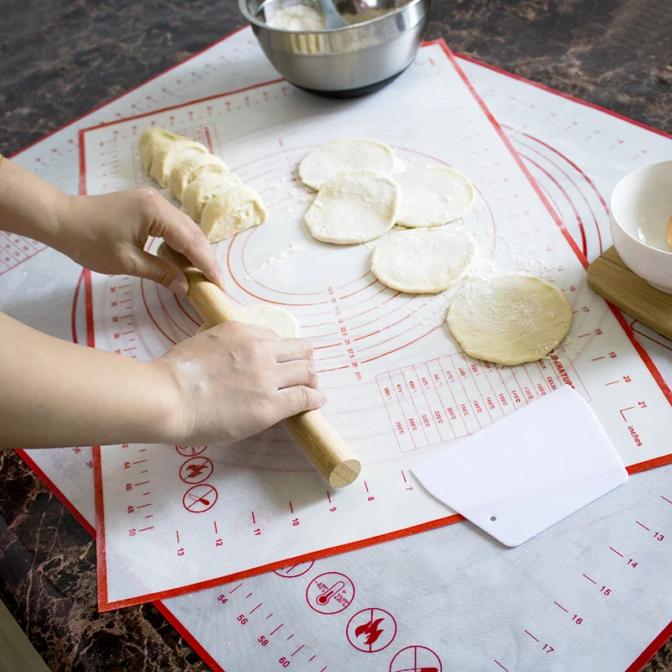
Give an estimate of the overall length of the white plastic dough scraper at column 527, row 468. Give it in cm. A rough figure will do. Reply in plain English.

It comes to about 12 centimeters.

Would the wooden rolling pin at column 299, row 424 make it through a 1 centimeter-wide passage? Yes or no?

No

Camera-to-roll of dough at column 232, row 212 range (cm)? A rough figure will do. Reply in plain English.

Around 84 centimeters.

